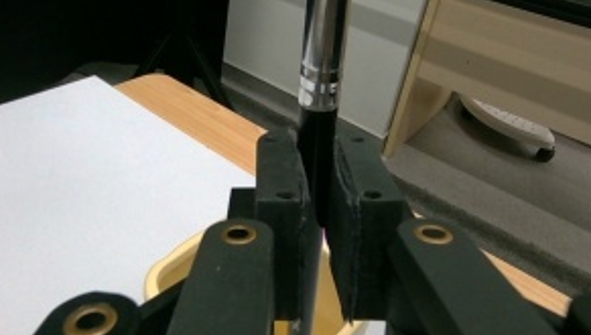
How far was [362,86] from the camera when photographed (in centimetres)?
148.0

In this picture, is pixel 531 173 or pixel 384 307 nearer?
pixel 384 307

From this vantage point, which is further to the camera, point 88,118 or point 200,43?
point 200,43

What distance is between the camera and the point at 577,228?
1.43m

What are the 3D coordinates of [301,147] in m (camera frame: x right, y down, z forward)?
(0.001, -0.004, 0.095)

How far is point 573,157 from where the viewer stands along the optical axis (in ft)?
5.83

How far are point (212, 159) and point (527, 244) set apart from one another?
1.21 metres

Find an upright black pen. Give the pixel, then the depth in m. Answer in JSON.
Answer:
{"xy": [321, 86], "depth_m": 0.088}

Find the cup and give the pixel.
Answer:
[179, 277]

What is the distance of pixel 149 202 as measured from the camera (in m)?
0.38

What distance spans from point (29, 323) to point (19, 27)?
944mm

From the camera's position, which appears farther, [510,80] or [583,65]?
[510,80]

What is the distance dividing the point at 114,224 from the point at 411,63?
118.0cm

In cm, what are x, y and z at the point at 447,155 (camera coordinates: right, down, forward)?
(56.0, -4.7, 165.7)

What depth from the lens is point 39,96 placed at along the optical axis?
0.47m

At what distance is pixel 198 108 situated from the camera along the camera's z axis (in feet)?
1.77

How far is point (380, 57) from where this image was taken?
139.4 cm

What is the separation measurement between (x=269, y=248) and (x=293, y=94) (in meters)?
1.62

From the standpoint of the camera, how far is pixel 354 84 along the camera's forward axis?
58.81 inches
